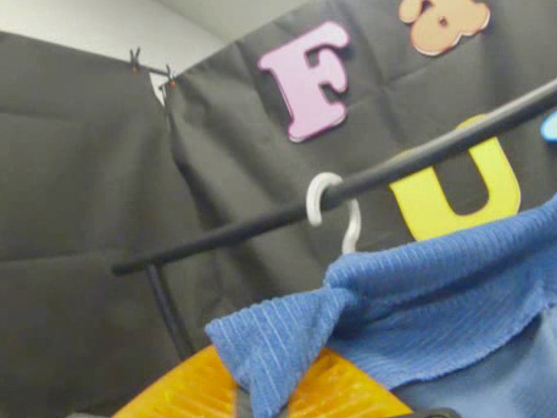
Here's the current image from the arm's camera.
Q1. How much extra distance from the camera does the spot at (296, 77) have compared with the spot at (140, 280) in inches? Tell me briefly.
A1. Approximately 6.3 inches.

Q2. hey which is further back, the spot at (496, 122) or the spot at (302, 9)
Answer in a sentence.
A2. The farther one is the spot at (302, 9).

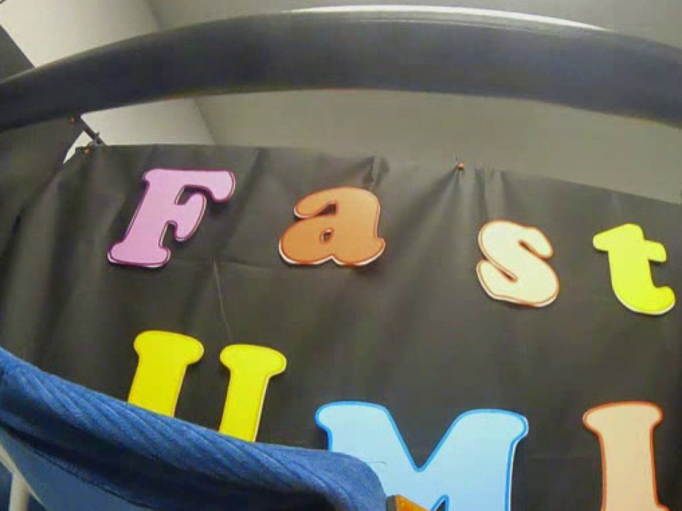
Q3. How much extra distance from the camera does the spot at (522, 189) have compared with the spot at (555, 311) in inches? Tell me briefly.
A3. Approximately 8.6 inches.

Q4. hey which is further back, the spot at (128, 15) or the spot at (238, 213)
Answer in a sentence.
A4. The farther one is the spot at (128, 15).

